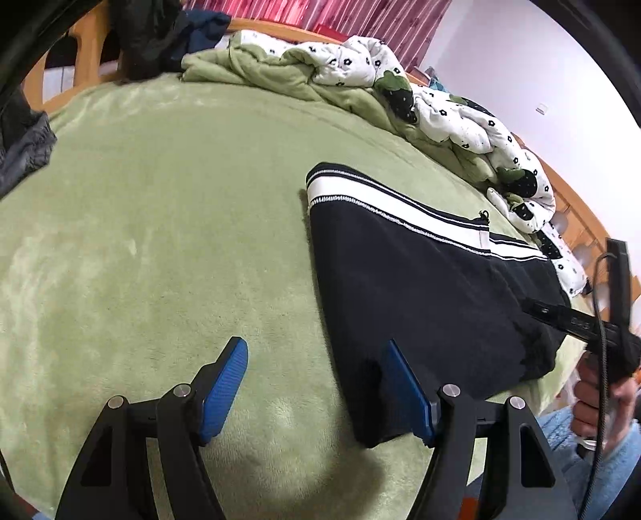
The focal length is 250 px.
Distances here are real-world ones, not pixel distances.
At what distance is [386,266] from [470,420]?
6.14 inches

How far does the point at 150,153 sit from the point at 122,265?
0.594 ft

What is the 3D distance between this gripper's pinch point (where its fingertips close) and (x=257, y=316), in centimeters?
4.4

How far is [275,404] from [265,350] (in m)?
0.033

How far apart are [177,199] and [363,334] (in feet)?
0.628

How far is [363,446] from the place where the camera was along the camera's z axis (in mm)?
121

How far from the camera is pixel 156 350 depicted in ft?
0.371

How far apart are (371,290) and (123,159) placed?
0.310m

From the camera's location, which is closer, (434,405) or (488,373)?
(434,405)

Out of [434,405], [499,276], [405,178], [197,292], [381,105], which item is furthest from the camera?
[381,105]

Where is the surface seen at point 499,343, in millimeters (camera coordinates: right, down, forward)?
(197, 71, 204)

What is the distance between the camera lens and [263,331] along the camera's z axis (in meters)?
0.147

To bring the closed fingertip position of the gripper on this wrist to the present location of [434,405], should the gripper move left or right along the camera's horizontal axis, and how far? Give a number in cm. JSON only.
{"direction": "right", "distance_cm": 4.0}

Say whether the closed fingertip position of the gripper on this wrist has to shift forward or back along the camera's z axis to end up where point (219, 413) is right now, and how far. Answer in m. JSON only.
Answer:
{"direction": "back", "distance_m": 0.056}

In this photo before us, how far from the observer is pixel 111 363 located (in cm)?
9.6

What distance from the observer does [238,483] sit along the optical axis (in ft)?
0.286

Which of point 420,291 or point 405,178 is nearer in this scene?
point 420,291

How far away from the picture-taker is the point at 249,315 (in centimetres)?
15.0

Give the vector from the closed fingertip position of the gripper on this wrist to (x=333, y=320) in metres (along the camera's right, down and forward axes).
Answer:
(0.012, -0.007, 0.030)

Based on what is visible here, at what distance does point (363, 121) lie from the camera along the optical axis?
0.647 metres

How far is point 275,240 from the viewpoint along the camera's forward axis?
19.9 centimetres

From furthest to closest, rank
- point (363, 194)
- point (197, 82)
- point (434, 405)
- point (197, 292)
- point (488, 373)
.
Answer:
point (197, 82) > point (363, 194) > point (488, 373) > point (197, 292) > point (434, 405)

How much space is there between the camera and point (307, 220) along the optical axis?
0.230 m

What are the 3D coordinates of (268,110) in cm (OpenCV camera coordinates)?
(-10.4, -36.5, 43.9)

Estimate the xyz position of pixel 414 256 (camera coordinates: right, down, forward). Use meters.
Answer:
(0.097, -0.021, 0.228)

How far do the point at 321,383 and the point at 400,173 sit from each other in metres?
0.432

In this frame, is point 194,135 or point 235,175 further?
point 194,135
